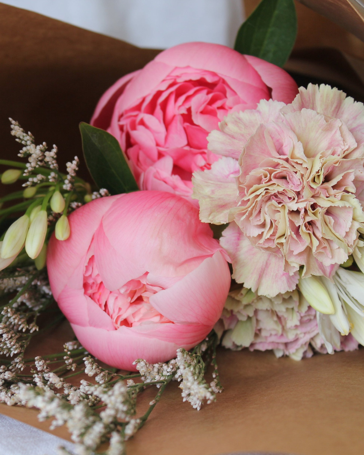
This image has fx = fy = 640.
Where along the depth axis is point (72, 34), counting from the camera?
0.309 m.
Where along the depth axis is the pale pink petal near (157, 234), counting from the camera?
0.233 m.
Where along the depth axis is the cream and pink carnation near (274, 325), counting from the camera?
0.273 m.
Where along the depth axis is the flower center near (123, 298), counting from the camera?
0.245 m.
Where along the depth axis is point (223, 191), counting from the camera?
0.245 m.
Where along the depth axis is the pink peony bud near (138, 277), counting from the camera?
0.234 m.
